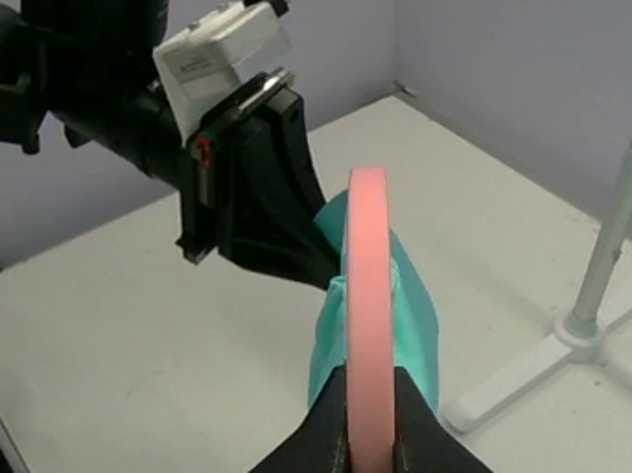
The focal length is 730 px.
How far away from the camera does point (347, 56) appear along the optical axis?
1129 millimetres

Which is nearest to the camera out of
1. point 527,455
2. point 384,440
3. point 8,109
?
point 384,440

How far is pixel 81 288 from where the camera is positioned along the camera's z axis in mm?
878

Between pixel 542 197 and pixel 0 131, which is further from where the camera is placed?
pixel 542 197

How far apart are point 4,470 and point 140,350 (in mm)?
178

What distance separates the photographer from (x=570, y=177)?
966mm

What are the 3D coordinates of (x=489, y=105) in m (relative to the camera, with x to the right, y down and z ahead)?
(0.254, -0.191, 1.052)

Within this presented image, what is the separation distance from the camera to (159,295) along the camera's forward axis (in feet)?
2.820

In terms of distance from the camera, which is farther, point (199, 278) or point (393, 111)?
point (393, 111)

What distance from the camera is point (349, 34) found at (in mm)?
1110

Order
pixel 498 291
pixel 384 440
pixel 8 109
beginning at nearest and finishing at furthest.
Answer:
pixel 384 440 < pixel 8 109 < pixel 498 291

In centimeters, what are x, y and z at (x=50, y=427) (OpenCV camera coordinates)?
(-26.1, 19.0, 73.0)

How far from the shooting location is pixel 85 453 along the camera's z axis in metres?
0.705

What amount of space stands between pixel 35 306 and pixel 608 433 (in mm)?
643

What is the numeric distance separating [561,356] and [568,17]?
1.387ft

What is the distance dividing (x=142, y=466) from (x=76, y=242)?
1.162 ft

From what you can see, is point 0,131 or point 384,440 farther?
point 0,131

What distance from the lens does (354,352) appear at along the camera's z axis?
10.8cm

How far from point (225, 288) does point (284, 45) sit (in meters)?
0.549

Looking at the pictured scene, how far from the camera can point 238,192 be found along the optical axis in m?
0.379

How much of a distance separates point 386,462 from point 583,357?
700 mm

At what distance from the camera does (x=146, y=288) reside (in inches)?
34.32

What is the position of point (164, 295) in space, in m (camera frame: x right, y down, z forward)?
(-0.174, 0.069, 0.859)
